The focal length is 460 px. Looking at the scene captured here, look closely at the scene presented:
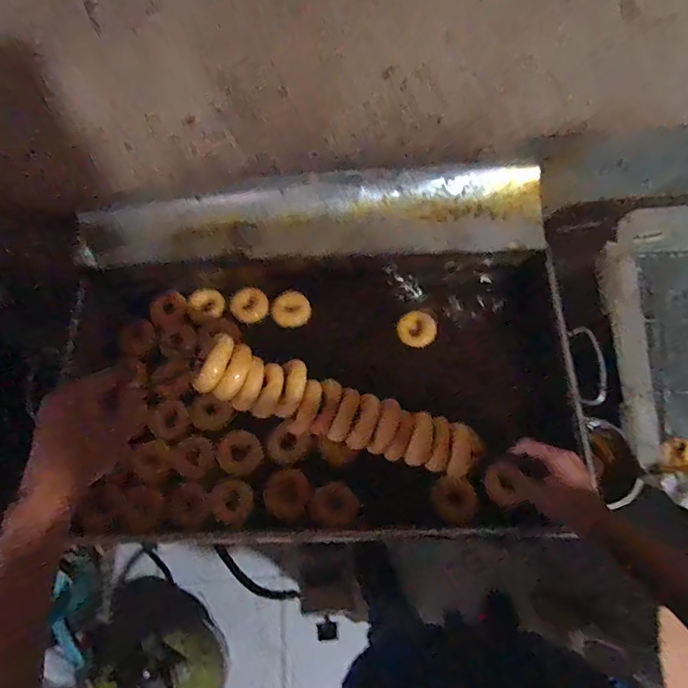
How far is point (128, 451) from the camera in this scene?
2.673 feet

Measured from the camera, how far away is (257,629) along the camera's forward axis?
1.342m

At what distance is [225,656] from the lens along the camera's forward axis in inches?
50.71

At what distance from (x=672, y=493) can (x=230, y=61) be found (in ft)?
2.839

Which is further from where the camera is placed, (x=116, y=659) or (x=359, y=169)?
(x=116, y=659)

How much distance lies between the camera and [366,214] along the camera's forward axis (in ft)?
2.742

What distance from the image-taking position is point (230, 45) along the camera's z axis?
0.578m

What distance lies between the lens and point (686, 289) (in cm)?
80.3

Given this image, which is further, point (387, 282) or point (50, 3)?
point (387, 282)

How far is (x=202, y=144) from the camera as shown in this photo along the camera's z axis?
0.712m

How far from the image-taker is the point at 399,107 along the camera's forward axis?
0.660 m

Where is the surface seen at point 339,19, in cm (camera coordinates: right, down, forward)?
(-0.5, -38.7, 54.5)

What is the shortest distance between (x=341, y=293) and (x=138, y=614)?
3.445 feet

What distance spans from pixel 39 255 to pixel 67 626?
913 mm

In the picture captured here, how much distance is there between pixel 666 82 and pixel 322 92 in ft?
1.723

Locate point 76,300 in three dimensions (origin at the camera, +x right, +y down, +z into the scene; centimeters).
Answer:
(-47.3, -7.8, 80.8)

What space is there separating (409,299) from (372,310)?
8.4 cm

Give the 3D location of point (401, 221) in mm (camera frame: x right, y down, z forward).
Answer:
(105, -224, 838)

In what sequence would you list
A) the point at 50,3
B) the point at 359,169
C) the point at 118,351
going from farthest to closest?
the point at 118,351 → the point at 359,169 → the point at 50,3

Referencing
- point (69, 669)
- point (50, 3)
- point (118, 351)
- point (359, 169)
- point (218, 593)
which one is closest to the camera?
point (50, 3)

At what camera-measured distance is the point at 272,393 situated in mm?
590

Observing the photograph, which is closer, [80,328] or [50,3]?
[50,3]

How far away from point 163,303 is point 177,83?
411 millimetres
